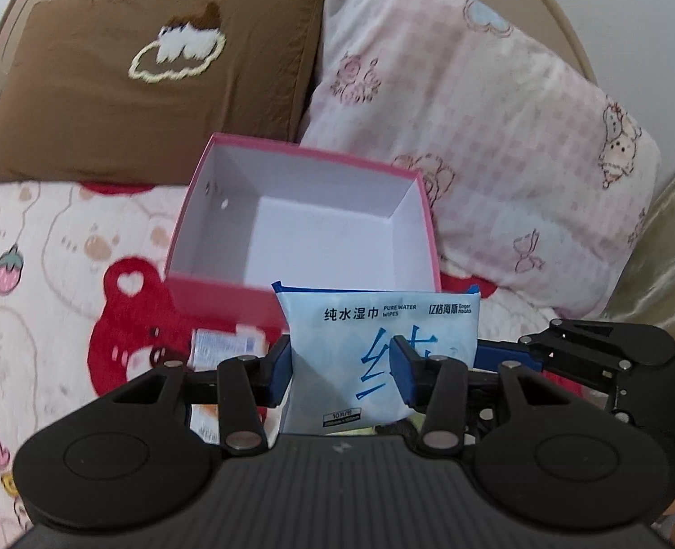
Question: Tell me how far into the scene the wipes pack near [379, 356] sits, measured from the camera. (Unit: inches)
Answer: 6 inches

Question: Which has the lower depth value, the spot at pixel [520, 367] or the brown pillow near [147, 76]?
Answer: the spot at pixel [520, 367]

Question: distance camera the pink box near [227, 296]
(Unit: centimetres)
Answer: 31 centimetres

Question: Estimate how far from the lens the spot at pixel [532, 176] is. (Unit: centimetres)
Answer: 42 centimetres

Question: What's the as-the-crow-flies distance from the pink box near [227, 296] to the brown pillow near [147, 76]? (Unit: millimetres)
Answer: 330 millimetres

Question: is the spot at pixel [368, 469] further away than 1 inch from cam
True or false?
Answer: true

